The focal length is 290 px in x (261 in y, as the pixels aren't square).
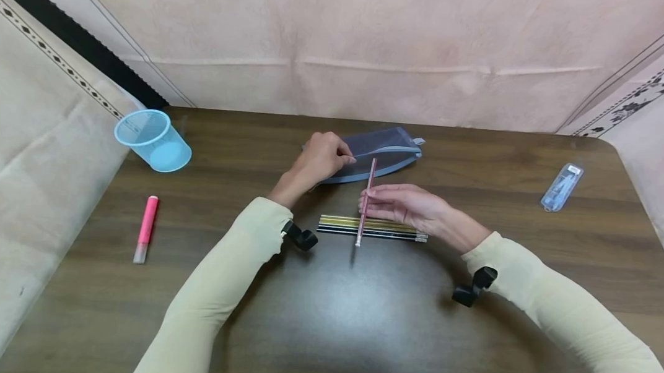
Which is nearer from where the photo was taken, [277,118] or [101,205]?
[101,205]

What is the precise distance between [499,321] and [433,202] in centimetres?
23.0

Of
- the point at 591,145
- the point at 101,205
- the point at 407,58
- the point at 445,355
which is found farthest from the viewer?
the point at 591,145

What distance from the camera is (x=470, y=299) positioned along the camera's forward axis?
367mm

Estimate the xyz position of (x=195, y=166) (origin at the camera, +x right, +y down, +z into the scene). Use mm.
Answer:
(-272, -46, 596)

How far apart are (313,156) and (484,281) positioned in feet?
0.988

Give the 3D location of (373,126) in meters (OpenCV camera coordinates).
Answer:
(0.091, -0.145, 0.641)

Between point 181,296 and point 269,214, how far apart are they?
0.479 ft

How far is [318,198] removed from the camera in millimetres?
546

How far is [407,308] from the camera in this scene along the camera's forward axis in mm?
440

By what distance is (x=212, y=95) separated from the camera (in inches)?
24.47

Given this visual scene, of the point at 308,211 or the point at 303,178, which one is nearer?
the point at 303,178

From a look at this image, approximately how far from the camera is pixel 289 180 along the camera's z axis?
1.391ft

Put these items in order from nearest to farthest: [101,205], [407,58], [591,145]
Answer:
[407,58] < [101,205] < [591,145]

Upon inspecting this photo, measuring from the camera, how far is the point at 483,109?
22.77 inches

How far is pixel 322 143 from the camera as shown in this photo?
45.7 centimetres

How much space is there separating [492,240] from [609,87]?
0.419 metres

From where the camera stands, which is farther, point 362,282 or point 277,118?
point 277,118

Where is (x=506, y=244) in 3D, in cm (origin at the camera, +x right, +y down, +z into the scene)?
(22.3, 8.2, 36.7)

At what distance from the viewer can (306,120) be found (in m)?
0.662

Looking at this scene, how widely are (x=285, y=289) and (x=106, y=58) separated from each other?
533 millimetres

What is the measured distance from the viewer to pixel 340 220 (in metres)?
0.520

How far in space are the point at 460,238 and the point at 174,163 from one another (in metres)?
0.545
